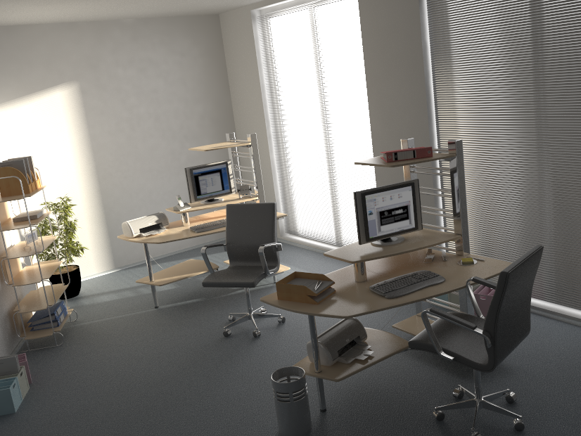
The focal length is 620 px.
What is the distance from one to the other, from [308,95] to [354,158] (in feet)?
3.68

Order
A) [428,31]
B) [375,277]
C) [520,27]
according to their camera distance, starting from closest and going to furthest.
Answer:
[375,277], [520,27], [428,31]

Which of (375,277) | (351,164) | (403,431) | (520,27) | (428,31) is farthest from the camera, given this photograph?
(351,164)

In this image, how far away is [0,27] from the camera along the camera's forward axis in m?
6.80

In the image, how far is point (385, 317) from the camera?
17.6 ft

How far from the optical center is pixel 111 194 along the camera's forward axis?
7.71 meters

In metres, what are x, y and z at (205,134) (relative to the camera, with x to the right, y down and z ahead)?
(-1.13, -1.11, 8.30)

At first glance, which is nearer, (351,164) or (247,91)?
(351,164)

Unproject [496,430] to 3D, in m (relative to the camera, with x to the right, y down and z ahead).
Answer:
(1.19, 1.23, 3.61)

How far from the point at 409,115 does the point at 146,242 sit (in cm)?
276

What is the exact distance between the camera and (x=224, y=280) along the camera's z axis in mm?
5223

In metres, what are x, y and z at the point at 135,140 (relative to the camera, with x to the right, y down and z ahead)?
(-1.92, -0.96, 7.79)

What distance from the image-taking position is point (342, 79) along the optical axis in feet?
22.0

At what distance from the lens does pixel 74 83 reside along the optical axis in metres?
7.30

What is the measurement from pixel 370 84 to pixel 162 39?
10.1 ft

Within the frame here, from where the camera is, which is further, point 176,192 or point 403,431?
point 176,192

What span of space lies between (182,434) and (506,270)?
228 centimetres

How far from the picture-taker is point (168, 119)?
799cm

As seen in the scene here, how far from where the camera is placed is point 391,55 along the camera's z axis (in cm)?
574

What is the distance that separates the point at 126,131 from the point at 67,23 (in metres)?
1.38

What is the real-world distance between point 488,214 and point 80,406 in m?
3.57

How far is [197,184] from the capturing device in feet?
21.5

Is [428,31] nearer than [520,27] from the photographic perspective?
No
